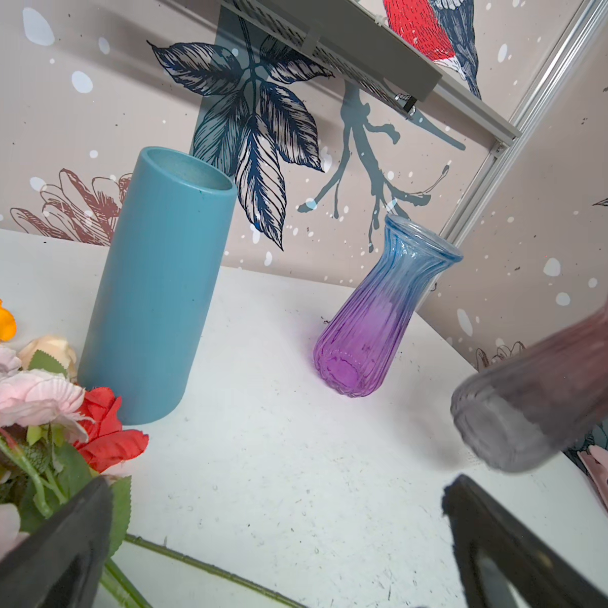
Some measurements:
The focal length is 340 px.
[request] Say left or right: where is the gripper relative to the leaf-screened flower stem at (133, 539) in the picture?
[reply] right
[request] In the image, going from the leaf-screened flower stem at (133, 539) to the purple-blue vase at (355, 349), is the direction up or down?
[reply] up
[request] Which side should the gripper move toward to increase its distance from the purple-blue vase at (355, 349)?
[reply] left
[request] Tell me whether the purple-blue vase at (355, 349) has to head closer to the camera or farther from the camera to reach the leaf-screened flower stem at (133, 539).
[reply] closer
